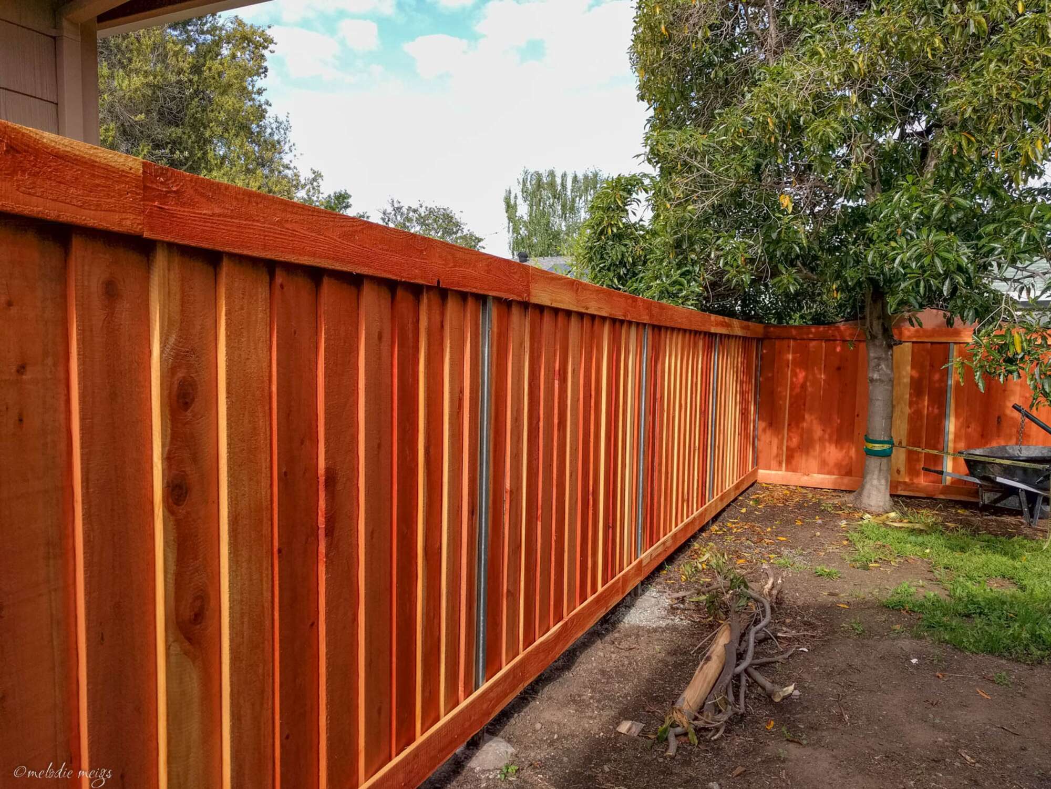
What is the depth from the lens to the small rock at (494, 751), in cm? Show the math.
Opposite edges: (500, 737), (478, 771)
Physical span across the view ≈ 14.2 cm
Span in pixels = √((500 − 478)² + (771 − 737)²) = 40 px
Focal length ≈ 700 px
Distance = focal length × physical span ÷ span in pixels = 700 × 14.2 ÷ 40 = 248.5 cm
